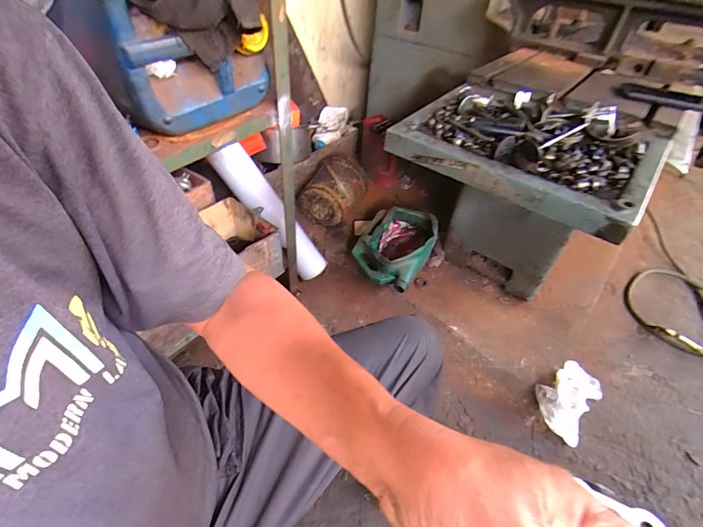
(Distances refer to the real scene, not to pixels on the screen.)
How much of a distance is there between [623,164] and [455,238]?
61.0 centimetres

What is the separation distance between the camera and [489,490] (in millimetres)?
152

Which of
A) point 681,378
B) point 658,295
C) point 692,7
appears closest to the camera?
point 692,7

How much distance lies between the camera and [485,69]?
0.83 meters

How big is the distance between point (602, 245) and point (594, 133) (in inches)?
34.54

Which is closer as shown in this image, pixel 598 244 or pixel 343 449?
pixel 343 449

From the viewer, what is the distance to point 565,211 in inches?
20.05

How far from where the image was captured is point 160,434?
0.27m

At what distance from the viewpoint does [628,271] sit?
4.272 feet

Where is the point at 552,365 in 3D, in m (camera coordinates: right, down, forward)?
(0.547, 0.277, 0.961)

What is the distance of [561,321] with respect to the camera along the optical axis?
1071 mm

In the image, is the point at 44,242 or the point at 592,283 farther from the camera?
the point at 592,283

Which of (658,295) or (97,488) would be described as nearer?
(97,488)

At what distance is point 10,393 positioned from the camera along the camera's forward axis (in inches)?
7.05

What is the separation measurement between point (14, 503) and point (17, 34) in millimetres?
239

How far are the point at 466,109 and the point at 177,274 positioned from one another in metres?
0.62

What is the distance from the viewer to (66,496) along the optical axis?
0.674 feet

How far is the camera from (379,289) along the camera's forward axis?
115.0cm

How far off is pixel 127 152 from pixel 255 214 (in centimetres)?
69.5

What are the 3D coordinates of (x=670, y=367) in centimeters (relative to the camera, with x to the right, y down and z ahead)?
(95.0, 31.0, 105.3)

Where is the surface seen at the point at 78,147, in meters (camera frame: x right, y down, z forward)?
(-0.155, -0.066, 0.201)

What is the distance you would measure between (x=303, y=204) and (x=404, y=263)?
46.2cm

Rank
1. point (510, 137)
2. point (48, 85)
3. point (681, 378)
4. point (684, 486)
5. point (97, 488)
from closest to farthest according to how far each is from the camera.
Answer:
point (48, 85)
point (97, 488)
point (510, 137)
point (684, 486)
point (681, 378)
